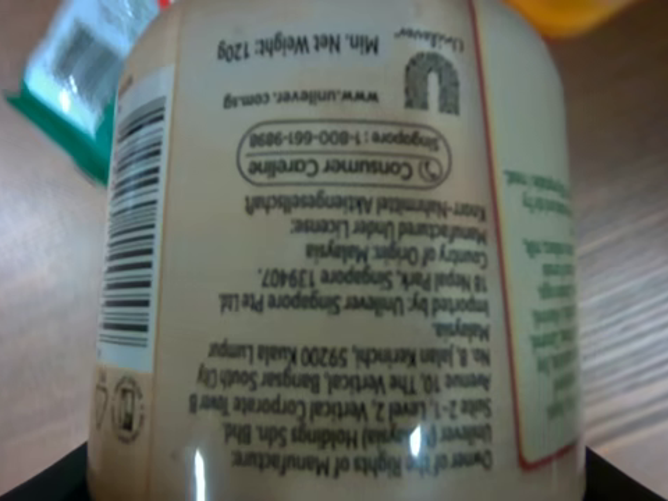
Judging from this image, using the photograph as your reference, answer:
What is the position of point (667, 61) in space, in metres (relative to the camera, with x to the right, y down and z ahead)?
(0.180, -0.102, 0.240)

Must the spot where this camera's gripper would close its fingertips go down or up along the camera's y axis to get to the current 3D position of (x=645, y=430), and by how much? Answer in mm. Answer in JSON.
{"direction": "down", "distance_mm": 85}

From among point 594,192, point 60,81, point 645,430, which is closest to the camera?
point 60,81

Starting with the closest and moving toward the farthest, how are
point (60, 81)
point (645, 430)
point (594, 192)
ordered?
1. point (60, 81)
2. point (594, 192)
3. point (645, 430)

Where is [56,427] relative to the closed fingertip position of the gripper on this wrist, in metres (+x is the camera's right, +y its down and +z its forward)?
(-0.192, 0.088, 0.215)

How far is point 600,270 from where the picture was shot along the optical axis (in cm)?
26.9

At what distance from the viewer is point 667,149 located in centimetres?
25.1

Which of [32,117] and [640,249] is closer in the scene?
[32,117]

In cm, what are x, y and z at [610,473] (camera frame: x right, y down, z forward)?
(3.8, 3.1, 6.1)

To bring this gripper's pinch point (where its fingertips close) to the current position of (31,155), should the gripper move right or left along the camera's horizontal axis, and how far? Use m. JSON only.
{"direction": "left", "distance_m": 0.178}

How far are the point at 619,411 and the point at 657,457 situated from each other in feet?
0.153

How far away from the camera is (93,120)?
235 mm

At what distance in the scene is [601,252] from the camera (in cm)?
26.7

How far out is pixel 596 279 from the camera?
10.66 inches

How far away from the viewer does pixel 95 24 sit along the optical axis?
22.6cm

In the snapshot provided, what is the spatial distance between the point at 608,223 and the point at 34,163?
340 millimetres

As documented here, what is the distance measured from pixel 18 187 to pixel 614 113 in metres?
0.347

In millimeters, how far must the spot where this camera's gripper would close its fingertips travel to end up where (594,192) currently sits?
233

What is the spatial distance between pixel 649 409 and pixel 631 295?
0.083m

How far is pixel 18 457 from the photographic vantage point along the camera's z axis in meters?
0.316

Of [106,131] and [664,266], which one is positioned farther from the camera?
[664,266]

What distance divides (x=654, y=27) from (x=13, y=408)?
1.497 feet

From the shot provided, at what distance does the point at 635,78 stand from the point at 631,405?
20.3cm

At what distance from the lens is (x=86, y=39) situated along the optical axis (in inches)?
8.97

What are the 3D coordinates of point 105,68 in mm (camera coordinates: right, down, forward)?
(-117, -93, 230)

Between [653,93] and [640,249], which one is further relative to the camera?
[640,249]

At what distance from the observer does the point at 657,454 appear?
30.0cm
